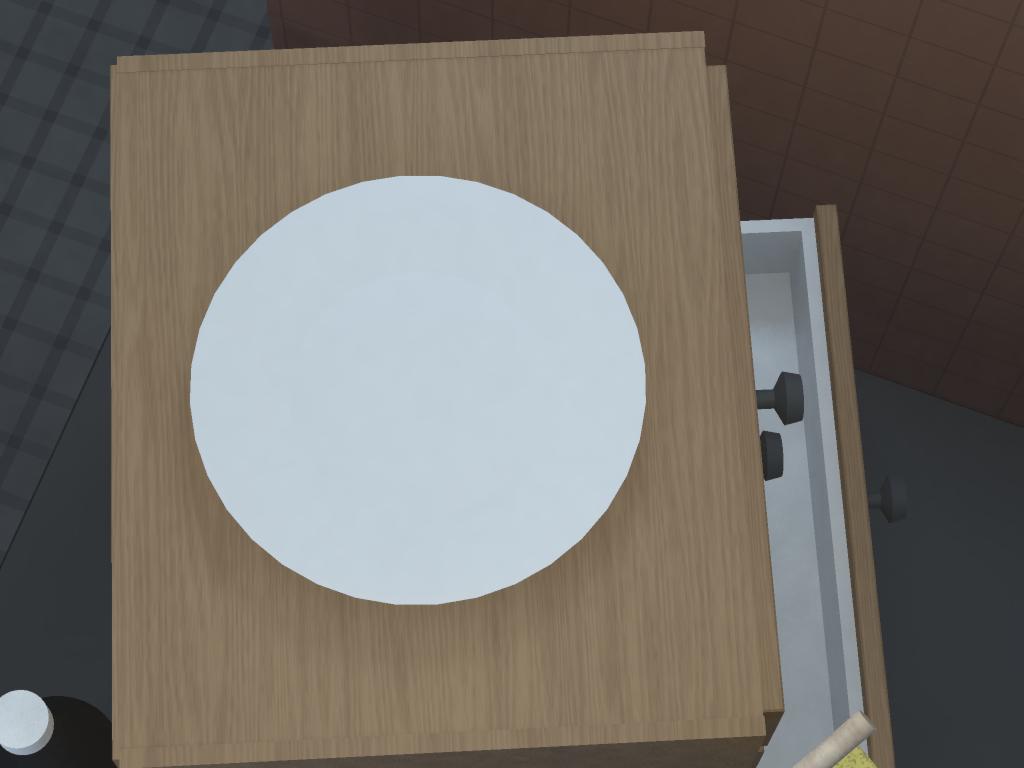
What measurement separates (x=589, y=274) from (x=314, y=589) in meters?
0.21

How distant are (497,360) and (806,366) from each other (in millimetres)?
328

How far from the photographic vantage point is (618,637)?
1238 millimetres

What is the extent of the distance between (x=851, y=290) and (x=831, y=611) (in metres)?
0.48

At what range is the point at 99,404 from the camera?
1688mm

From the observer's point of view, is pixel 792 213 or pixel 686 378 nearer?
pixel 686 378

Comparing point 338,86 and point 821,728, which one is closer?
point 338,86

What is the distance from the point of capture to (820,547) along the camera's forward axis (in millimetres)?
1530

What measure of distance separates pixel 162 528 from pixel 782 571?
44.1 cm

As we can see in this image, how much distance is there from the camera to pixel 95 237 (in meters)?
2.38

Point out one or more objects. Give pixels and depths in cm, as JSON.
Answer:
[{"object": "plate", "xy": [417, 390], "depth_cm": 127.5}]

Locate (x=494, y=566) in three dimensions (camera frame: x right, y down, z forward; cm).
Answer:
(-0.8, 8.7, 123.5)

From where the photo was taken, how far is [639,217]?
4.302 feet

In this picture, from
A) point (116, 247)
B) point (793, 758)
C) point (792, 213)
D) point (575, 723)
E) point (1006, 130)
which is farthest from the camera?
point (792, 213)

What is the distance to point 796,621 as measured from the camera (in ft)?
5.03

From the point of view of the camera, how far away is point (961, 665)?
1.64 metres

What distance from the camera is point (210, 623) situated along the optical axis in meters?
1.24

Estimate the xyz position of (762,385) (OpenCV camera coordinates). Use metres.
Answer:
(0.153, 0.001, 1.583)
